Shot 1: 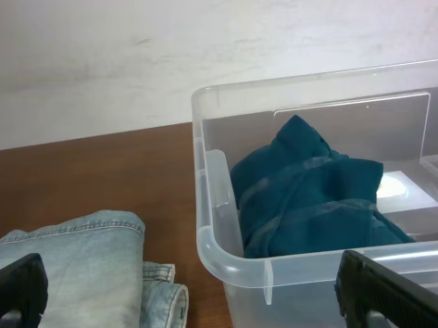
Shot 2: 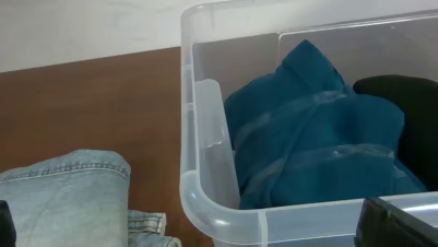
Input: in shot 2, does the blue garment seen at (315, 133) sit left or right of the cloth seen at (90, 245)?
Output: Right
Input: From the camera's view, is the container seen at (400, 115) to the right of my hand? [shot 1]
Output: Yes
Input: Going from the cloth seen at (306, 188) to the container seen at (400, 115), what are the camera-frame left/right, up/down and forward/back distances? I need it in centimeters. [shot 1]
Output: Right by 15.6 centimeters / up by 8.3 centimeters / forward by 9.8 centimeters
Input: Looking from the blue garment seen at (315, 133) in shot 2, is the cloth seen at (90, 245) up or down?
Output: Down
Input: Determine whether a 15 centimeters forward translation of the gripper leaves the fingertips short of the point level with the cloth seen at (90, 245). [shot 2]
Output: No
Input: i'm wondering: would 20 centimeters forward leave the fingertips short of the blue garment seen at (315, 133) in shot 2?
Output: No
